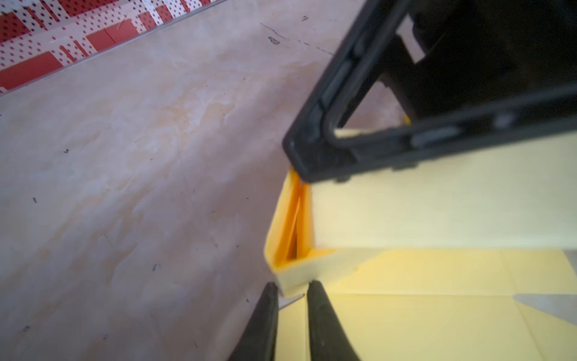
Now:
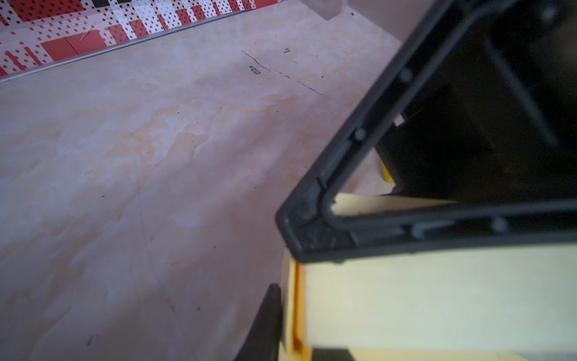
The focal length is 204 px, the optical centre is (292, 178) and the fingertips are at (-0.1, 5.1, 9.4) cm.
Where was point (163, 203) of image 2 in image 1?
[201, 163]
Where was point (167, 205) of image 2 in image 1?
[204, 165]
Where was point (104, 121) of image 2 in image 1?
[144, 98]
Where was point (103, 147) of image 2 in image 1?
[146, 119]
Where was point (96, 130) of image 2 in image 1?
[138, 106]
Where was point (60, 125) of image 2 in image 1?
[110, 104]
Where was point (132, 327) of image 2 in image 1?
[185, 258]
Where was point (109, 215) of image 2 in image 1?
[158, 174]
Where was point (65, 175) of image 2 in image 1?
[119, 144]
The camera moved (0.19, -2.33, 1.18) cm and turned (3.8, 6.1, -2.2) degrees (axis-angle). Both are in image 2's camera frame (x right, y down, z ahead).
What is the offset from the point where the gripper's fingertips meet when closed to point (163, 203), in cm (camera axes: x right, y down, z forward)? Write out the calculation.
Match in image 1: (201, 163)
Lens distortion: small, but non-square pixels can throw off triangulation
Depth by eye ≈ 16.5 cm
Right of the camera = (x - centre x) · depth / focal length = (163 - 292) · 16.5 / 204 = -10.4 cm
Down from the camera = (y - centre y) · depth / focal length = (203 - 178) · 16.5 / 204 = 2.0 cm
Offset = (right, down, depth) - fingertips = (-10.4, 2.0, 16.5) - (-0.1, 5.1, 9.4) = (-10.3, -3.1, 7.1) cm
Would the fingertips close on that exact spot? no
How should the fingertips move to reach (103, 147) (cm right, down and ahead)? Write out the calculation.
Match in image 1: (146, 119)
Lens distortion: small, but non-square pixels can throw off triangulation
Depth by eye ≈ 18.8 cm
Right of the camera ≈ -17.6 cm
Down from the camera ≈ -2.7 cm
Offset = (right, down, depth) - fingertips = (-17.6, -2.7, 18.8) - (-0.1, 5.1, 9.4) = (-17.5, -7.8, 9.4) cm
Would the fingertips close on that exact spot? no
